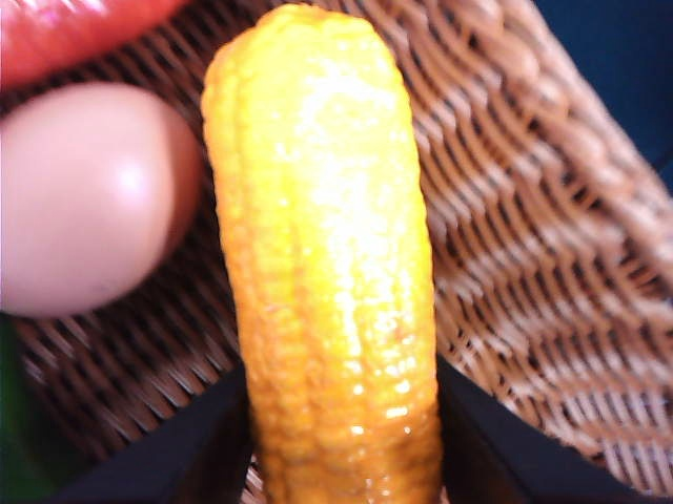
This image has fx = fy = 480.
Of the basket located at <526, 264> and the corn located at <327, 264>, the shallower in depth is the corn.
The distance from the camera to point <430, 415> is 9.2 centimetres.
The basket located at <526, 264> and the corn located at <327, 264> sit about 6.8 centimetres from each other.
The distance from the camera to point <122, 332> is 14.0 centimetres.
